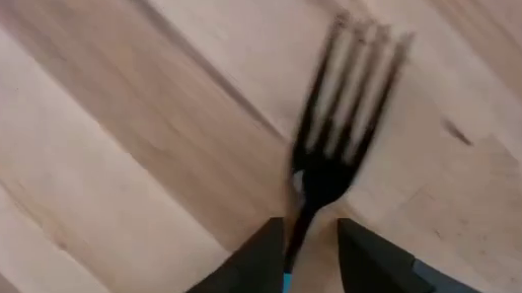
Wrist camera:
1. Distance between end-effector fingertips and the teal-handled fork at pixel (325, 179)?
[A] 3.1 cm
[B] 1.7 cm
[B] 1.7 cm
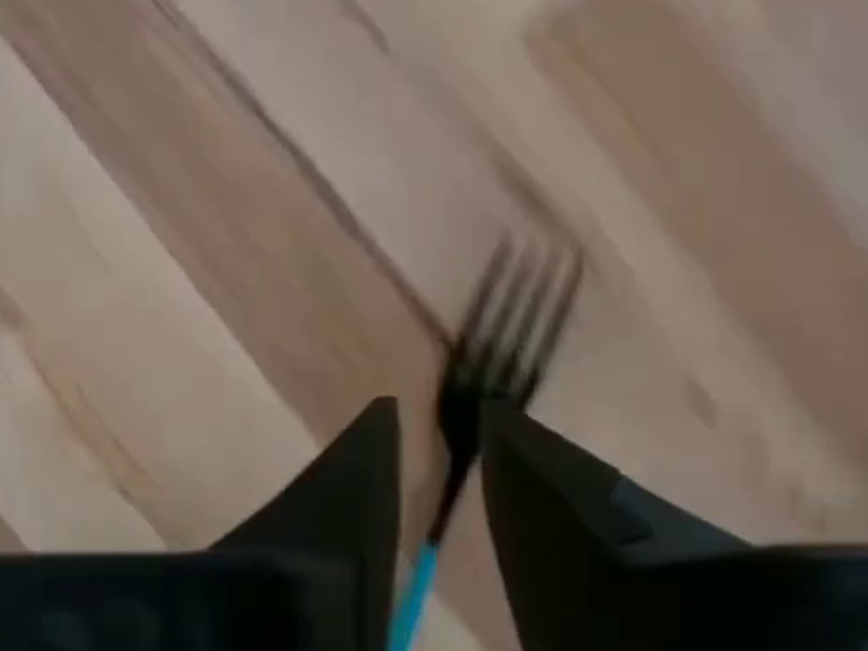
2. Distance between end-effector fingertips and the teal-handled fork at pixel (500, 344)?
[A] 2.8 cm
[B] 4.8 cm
[B] 4.8 cm
